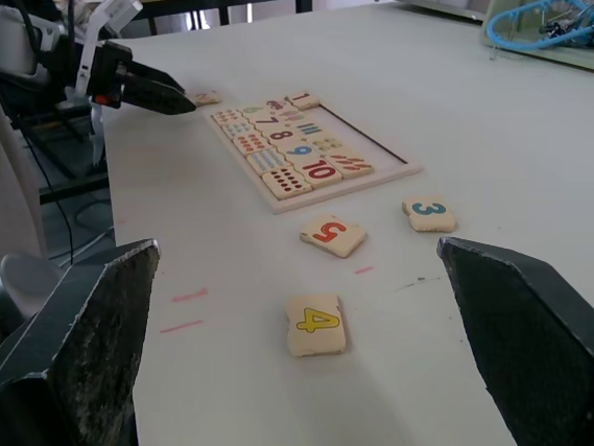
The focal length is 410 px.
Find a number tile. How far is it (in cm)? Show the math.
Position in the image: (428, 212)
Edge pixels: (405, 213), (452, 213)
Span in the image = 452 - 405 = 47 px
Real span: about 2.9 cm
Depth = focal length * real span / span in the image = 410 * 2.9 / 47 = 25.3 cm
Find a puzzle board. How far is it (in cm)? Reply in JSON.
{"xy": [314, 160], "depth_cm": 33.1}
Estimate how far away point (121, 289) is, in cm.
7.8
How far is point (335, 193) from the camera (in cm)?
29.6
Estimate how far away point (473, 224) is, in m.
0.26
